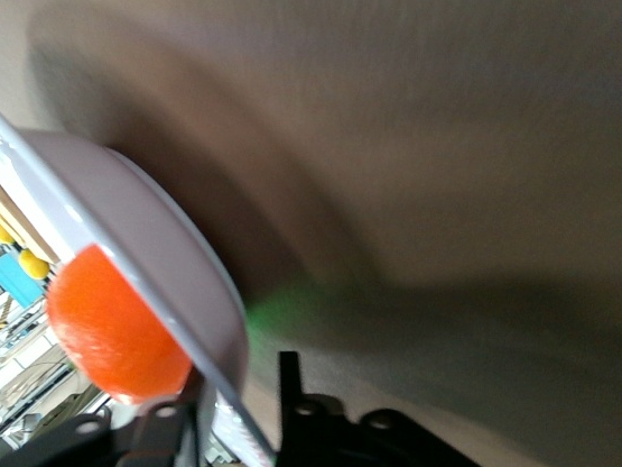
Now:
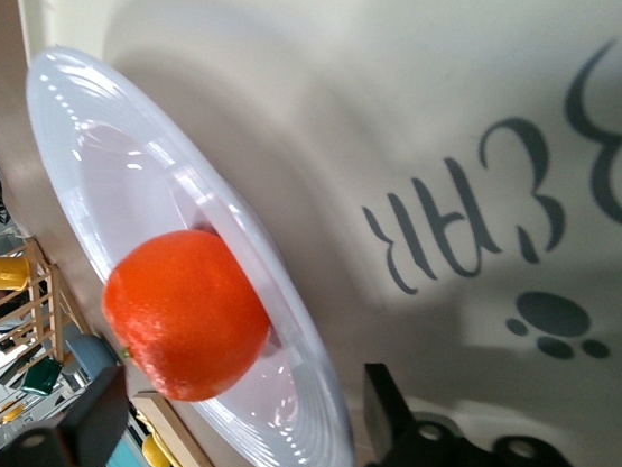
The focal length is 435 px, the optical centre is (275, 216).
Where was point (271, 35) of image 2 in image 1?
out of view
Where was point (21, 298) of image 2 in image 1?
out of view
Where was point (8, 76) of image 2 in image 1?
out of view
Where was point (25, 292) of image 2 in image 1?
out of view
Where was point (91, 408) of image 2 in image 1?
on the gripper
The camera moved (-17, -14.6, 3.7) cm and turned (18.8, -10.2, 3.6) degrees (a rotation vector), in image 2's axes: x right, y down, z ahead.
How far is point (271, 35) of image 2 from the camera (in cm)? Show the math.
In image 1: out of view, so can't triangulate
Depth: about 12.2 cm
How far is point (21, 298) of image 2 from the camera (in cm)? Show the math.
In image 1: out of view, so can't triangulate
Depth: about 94.4 cm
